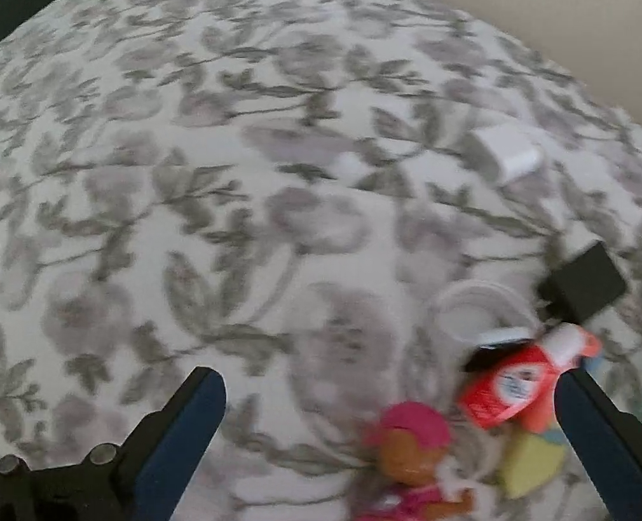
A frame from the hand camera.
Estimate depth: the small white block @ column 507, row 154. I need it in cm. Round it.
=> Depth: 23 cm.
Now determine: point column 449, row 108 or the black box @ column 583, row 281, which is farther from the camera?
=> It would be point column 449, row 108.
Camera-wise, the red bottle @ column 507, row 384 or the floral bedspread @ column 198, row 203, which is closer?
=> The red bottle.
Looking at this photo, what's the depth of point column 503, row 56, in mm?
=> It's about 324 mm away.
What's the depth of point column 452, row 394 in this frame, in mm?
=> About 195 mm from the camera.
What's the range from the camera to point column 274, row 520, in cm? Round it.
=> I'd estimate 17 cm.
